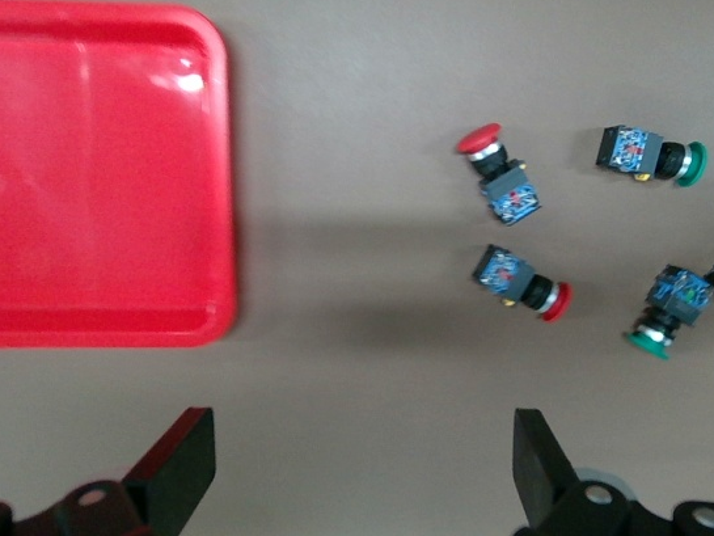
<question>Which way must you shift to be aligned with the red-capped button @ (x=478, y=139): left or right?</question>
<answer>Relative to the gripper, the red-capped button @ (x=478, y=139) is on the right.</answer>
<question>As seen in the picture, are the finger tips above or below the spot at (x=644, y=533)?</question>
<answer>The finger tips appear above the spot at (x=644, y=533) in the picture.</answer>
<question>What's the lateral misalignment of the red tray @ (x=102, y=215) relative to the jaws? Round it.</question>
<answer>Laterally, the red tray @ (x=102, y=215) lies away from the gripper tips by 23 centimeters left.</answer>
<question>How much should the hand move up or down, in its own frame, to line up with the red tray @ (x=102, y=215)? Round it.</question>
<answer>The TCP, moving up or down in gripper coordinates to center on the red tray @ (x=102, y=215), needs to go 5 centimeters up.</answer>
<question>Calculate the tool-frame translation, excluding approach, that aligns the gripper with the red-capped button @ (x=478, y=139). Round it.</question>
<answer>In the end effector's frame, pointing the fingers straight at the red-capped button @ (x=478, y=139) calls for a shift of 7 centimeters right and 11 centimeters up.</answer>
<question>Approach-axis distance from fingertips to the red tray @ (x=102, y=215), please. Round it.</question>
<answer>In the pointing direction, the distance still to close between the jaws and the red tray @ (x=102, y=215) is 26 centimeters.</answer>
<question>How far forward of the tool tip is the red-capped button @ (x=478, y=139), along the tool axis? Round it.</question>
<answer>Along the gripper's pointing direction, the red-capped button @ (x=478, y=139) lies ahead of the fingertips by 24 centimeters.</answer>
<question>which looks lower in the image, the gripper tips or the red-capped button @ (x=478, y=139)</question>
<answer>The gripper tips are lower in the image.</answer>
